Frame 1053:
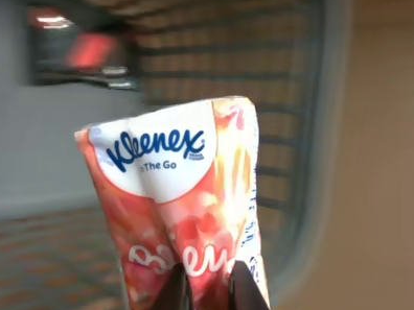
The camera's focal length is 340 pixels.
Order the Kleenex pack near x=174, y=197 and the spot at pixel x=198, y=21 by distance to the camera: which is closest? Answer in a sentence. The Kleenex pack near x=174, y=197 is closer to the camera.
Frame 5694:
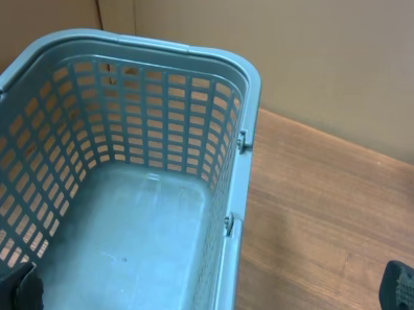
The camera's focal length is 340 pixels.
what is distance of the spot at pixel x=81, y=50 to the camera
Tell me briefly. Looks like 48.6 cm.
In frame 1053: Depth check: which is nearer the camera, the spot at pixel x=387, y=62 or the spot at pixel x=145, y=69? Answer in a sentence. The spot at pixel x=145, y=69 is in front.
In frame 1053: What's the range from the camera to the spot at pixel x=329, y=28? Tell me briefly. Somewhere near 34.0 cm.
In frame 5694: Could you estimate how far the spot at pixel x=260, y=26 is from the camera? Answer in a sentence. I'd estimate 70.9 cm.
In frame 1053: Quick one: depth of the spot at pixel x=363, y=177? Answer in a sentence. The depth is 59.0 cm.
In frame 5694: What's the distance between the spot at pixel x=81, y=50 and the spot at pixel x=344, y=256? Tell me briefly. 53.5 cm or so.
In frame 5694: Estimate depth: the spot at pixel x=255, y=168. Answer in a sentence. I'd estimate 70.0 cm.
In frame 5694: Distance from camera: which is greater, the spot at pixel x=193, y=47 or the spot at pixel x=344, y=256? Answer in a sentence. I think the spot at pixel x=344, y=256.
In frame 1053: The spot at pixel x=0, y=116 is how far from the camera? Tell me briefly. Somewhere near 31.8 cm.
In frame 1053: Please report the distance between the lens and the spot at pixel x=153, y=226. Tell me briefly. Estimated at 9.1 cm.
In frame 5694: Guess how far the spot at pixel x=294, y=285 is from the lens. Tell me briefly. Somewhere near 53.7 cm.
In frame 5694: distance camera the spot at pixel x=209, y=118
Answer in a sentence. The spot at pixel x=209, y=118 sits about 52.6 cm away.
